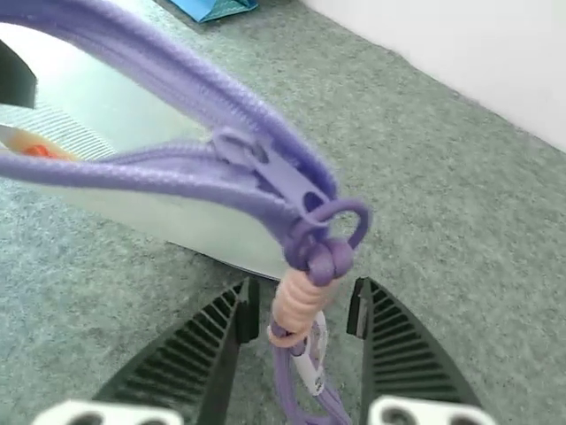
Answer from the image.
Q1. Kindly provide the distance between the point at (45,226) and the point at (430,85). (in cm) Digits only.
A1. 35

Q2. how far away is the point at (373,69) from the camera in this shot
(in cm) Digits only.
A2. 40

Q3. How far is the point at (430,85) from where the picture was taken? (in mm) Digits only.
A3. 388

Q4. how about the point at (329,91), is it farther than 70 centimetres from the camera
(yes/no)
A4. no

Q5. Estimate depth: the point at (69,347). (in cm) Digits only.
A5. 23

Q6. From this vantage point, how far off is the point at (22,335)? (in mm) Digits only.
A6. 232

